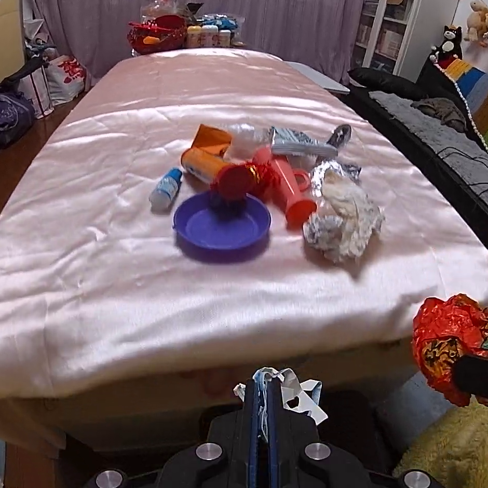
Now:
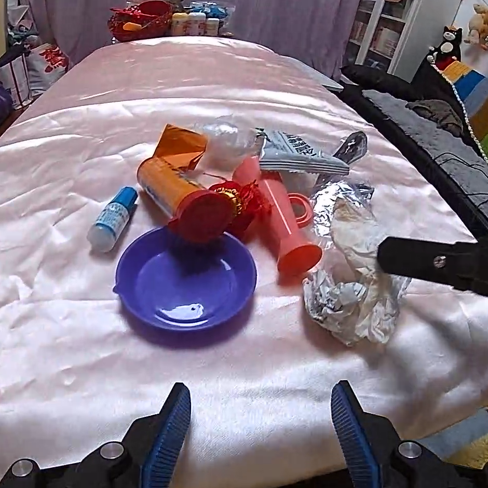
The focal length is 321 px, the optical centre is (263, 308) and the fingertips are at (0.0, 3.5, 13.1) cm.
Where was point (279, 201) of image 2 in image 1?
[286, 174]
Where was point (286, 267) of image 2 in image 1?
[291, 216]
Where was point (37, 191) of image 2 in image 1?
[98, 173]
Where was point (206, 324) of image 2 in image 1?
[237, 246]
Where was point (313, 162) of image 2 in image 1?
[311, 147]
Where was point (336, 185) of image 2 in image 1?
[328, 163]
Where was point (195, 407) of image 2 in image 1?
[230, 296]
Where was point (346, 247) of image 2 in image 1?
[330, 197]
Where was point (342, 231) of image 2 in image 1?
[329, 189]
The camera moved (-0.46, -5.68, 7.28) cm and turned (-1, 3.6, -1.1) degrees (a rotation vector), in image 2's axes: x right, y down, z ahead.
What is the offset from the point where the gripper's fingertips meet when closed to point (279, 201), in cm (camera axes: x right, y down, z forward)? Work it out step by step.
In image 1: (286, 174)
Lens distortion: too large to triangulate
Depth ≈ 19.7 cm
Right of the camera ≈ 1.0 cm
Down from the camera ≈ -6.9 cm
From the fingertips = (right, down, depth) - fingertips = (1.0, -6.9, 19.7) - (0.0, 3.5, 13.1) = (1.0, -10.4, 6.6) cm
Would the fingertips close on that exact spot? no
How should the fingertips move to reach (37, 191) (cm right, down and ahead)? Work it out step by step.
In image 1: (98, 173)
Lens distortion: too large to triangulate
Depth ≈ 20.6 cm
Right of the camera ≈ -19.0 cm
Down from the camera ≈ -9.8 cm
From the fingertips = (right, down, depth) - fingertips = (-19.0, -9.8, 20.6) - (0.0, 3.5, 13.1) = (-19.0, -13.3, 7.5) cm
Would the fingertips close on that exact spot? no
